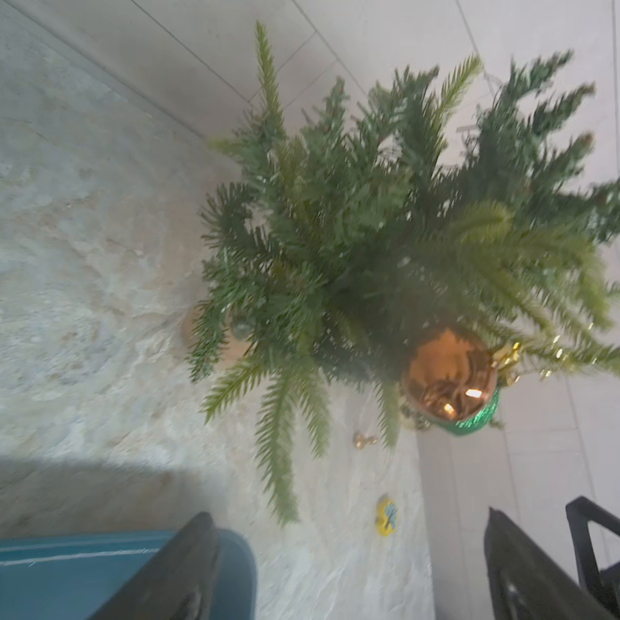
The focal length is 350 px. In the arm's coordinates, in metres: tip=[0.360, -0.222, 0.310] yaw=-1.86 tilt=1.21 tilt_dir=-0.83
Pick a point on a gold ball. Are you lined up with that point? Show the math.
Gold ball: at (451, 375)
Where the gripper would land if lowered vertically: (28, 513)
Error right in the picture ≈ 0.096 m
Error up in the picture ≈ 0.065 m
Picture right, in the arm's axes = (cos(yaw), sin(yaw)) = (cos(-1.86), sin(-1.86)) = (-0.285, -0.958)
Picture up, in the arm's axes = (-sin(yaw), cos(yaw)) = (0.958, -0.285)
Move = error right × picture right + error up × picture up = 0.096 × (-0.285, -0.958) + 0.065 × (0.958, -0.285) = (0.035, -0.110) m
New position = tip + move = (0.360, -0.222) + (0.035, -0.110) = (0.395, -0.332) m
Length of the move = √(0.035² + (-0.110)²) = 0.115 m
Lined up (within 0.02 m)? 0.115 ≥ 0.02, so no
